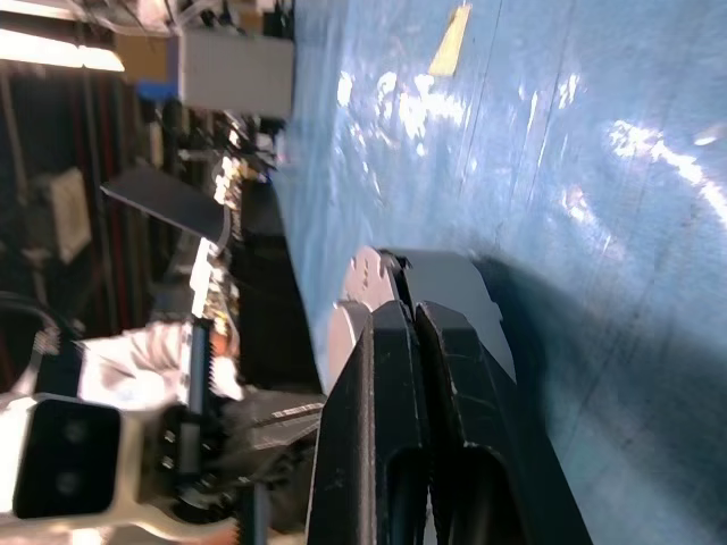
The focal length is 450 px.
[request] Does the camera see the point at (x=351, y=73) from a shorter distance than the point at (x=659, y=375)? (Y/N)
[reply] N
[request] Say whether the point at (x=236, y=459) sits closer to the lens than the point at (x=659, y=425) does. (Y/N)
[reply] N
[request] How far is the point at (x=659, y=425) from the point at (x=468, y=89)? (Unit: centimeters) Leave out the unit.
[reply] 12.3
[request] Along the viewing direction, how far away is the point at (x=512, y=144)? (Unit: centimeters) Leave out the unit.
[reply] 13.5
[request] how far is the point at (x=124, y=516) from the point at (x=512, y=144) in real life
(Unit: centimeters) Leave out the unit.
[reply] 18.5
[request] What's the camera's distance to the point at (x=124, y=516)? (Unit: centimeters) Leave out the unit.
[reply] 16.1
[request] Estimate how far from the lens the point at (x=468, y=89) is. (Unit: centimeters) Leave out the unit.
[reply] 16.1
